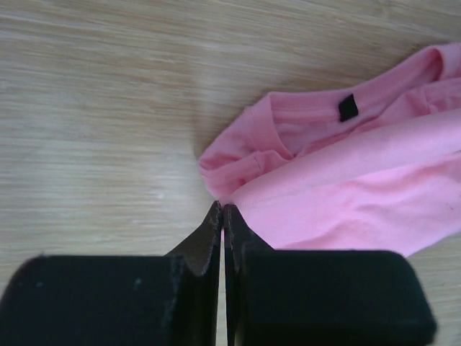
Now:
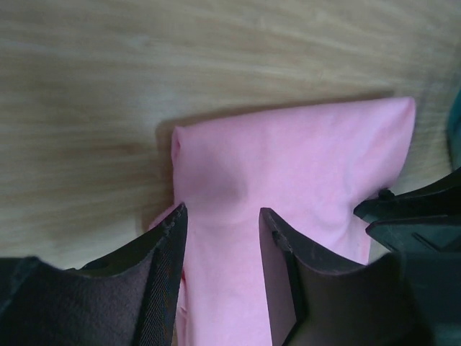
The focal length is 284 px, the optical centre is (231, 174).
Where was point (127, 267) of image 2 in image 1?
on the gripper
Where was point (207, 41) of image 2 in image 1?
out of view
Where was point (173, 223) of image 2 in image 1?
on the gripper
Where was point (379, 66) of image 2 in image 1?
out of view
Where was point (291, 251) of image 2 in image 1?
on the gripper
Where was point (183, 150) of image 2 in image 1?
moved
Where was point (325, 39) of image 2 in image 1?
out of view
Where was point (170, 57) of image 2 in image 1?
out of view
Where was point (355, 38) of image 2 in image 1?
out of view
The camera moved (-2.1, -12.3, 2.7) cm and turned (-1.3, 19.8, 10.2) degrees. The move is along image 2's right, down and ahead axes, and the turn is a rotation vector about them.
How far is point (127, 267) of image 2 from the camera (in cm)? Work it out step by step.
Same point in image 1: it moves with the camera, so can't triangulate
Depth ≈ 6.7 cm
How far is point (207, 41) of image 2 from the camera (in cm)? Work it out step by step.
Same point in image 1: out of view, so can't triangulate
Depth ≈ 13.3 cm
